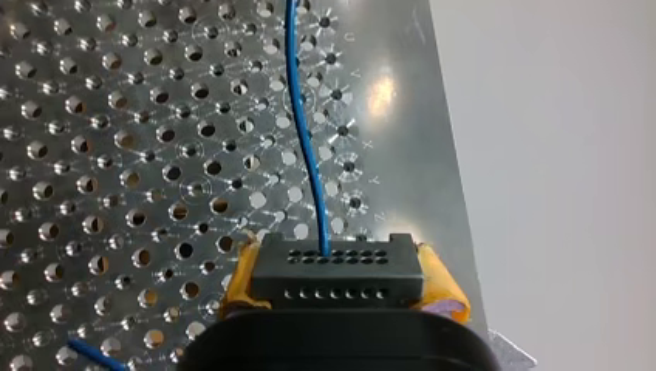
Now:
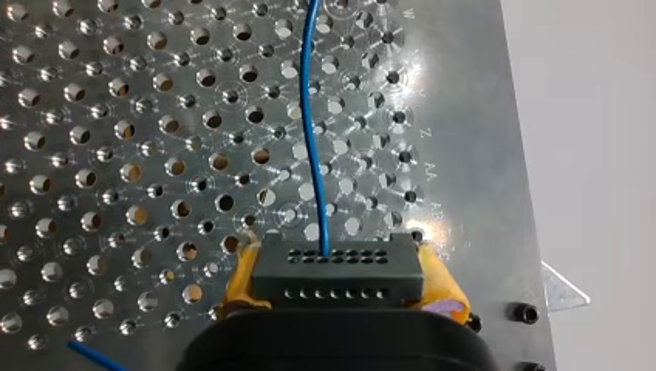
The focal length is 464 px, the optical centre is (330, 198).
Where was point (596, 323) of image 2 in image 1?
out of view
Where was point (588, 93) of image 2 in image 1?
[529, 170]
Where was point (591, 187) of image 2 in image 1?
[535, 257]
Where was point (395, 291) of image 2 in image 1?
on the gripper
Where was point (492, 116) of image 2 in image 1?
[441, 199]
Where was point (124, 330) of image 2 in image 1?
out of view
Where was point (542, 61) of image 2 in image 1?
[486, 142]
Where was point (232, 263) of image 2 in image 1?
hidden
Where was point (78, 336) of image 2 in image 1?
out of view
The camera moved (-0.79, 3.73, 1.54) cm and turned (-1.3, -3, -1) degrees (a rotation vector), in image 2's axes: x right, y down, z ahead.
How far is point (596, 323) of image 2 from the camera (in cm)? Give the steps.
Same point in image 1: out of view, so can't triangulate
Depth by eye: about 25.6 cm
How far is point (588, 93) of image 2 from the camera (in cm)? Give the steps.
Same point in image 1: (529, 170)
Lens distortion: small
With the camera's turn undone = (529, 170) rotated by (1.3, 3, 1) degrees = (559, 162)
Disparity in y = 162 - 93 = 69 px
Pixels from centre = 162 - 198 = -36 px
Depth = (focal length * move down - pixels from centre * move ahead) / disparity = (464 * 3.73 - (-36) * 1.54) / 69 = (1730.72 - (-55.44)) / 69 = 1786.16 / 69 = 25.9 cm
